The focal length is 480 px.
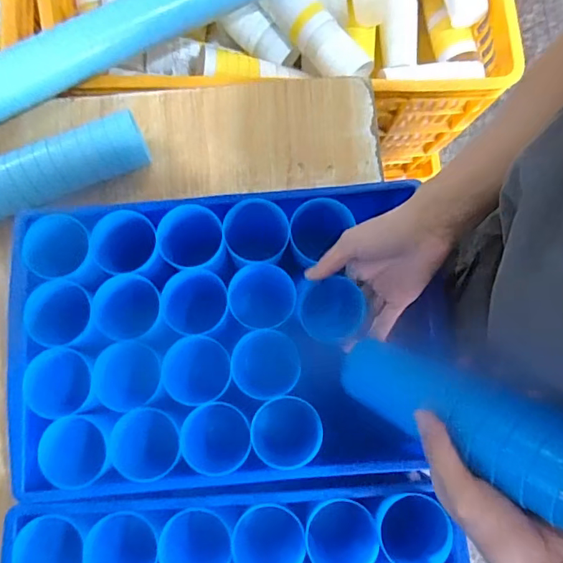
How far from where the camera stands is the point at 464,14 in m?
0.729

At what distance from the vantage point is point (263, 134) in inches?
23.73

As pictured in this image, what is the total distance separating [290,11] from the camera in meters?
0.708

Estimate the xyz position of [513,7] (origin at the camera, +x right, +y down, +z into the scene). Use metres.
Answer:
(0.314, -0.367, 0.665)

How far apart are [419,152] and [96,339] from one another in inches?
27.91

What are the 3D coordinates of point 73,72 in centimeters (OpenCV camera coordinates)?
(-24.9, -24.8, 59.6)

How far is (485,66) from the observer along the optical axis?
2.452 feet

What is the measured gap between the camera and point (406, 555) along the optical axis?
44.7 centimetres

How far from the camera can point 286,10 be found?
2.321ft

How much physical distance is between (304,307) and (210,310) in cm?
8.8

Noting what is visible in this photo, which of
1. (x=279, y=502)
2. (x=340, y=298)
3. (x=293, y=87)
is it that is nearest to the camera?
(x=279, y=502)

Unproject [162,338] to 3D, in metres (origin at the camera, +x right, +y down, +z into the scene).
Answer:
(-0.109, 0.054, 0.442)

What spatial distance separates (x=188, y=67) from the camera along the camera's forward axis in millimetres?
746

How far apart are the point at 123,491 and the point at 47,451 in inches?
3.45

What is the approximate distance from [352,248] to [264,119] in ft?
0.897

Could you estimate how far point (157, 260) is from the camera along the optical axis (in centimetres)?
46.0

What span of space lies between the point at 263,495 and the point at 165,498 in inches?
3.38

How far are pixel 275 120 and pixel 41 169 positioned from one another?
10.87 inches

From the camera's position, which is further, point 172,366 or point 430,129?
point 430,129

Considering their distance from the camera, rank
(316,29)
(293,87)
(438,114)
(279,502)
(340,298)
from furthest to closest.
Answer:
(438,114)
(316,29)
(293,87)
(340,298)
(279,502)

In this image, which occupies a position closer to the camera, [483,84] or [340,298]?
[340,298]

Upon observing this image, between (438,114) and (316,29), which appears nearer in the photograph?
(316,29)

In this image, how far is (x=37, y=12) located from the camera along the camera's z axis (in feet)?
2.307
